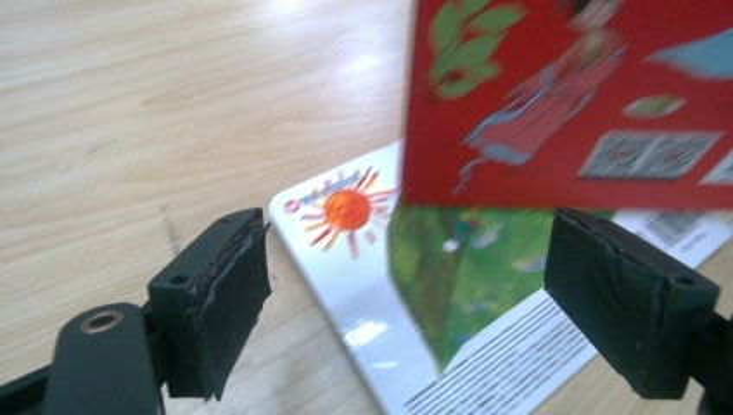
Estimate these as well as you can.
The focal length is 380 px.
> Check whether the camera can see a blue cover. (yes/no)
no
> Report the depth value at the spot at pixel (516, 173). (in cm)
16.0 cm
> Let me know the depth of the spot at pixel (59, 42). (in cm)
24.5 cm
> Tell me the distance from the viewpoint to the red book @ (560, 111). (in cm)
13.9 cm
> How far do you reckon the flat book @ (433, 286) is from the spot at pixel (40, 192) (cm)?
18.9 cm
